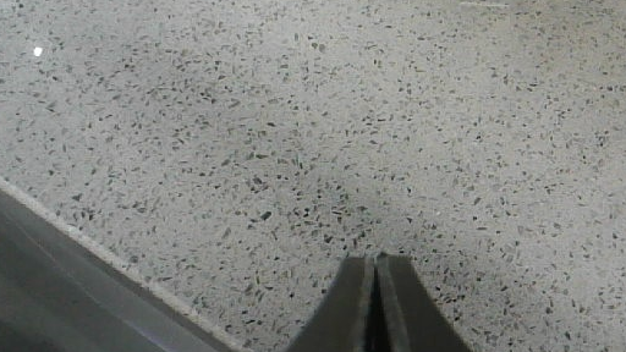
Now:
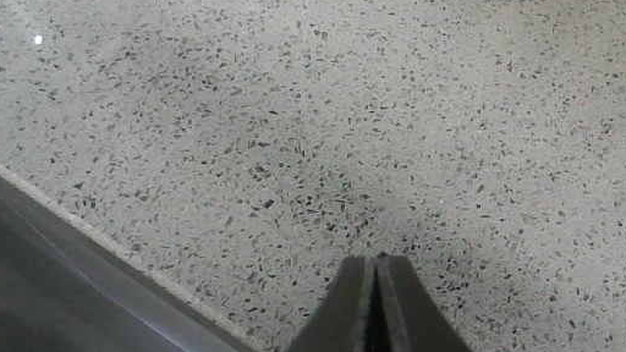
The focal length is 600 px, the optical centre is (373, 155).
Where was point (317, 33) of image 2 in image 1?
[315, 46]
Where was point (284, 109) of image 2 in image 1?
[282, 121]
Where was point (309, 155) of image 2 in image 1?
[307, 167]
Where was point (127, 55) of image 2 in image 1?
[126, 67]
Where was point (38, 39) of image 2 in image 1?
[37, 51]
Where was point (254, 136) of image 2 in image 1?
[252, 148]
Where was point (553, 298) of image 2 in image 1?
[549, 310]
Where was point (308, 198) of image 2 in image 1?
[306, 210]
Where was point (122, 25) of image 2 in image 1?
[122, 37]
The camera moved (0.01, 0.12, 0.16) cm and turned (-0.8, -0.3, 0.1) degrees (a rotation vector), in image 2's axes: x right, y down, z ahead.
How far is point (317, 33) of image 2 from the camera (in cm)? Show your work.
Same point in image 1: (315, 46)
Lens distortion: small
Corrected for the turn = (315, 46) rotated by (0.8, 0.3, -0.1) degrees = (318, 37)
Parallax in y = 37 - 33 = 4 px, too small to triangulate
Depth ≈ 26.1 cm
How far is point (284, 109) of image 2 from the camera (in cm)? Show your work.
Same point in image 1: (282, 121)
Lens distortion: small
Corrected for the turn = (282, 121) rotated by (0.8, 0.3, -0.1) degrees = (285, 113)
Parallax in y = 113 - 109 = 4 px, too small to triangulate
Depth ≈ 24.2 cm
